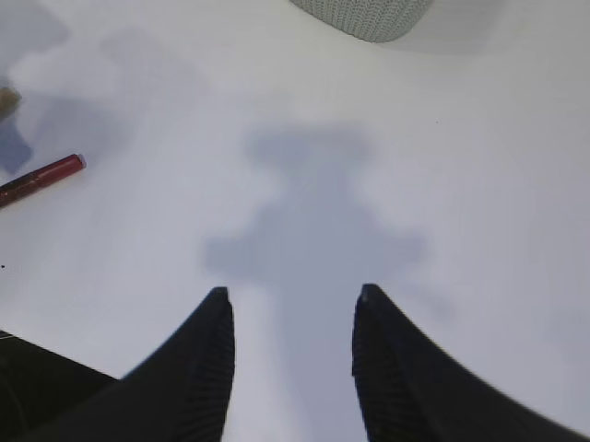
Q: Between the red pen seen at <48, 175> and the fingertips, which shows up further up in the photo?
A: the red pen seen at <48, 175>
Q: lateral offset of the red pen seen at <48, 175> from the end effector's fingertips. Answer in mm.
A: left by 178
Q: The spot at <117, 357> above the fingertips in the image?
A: no
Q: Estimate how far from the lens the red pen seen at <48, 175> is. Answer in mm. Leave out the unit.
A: 341
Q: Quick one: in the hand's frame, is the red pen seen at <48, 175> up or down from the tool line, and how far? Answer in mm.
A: down by 48
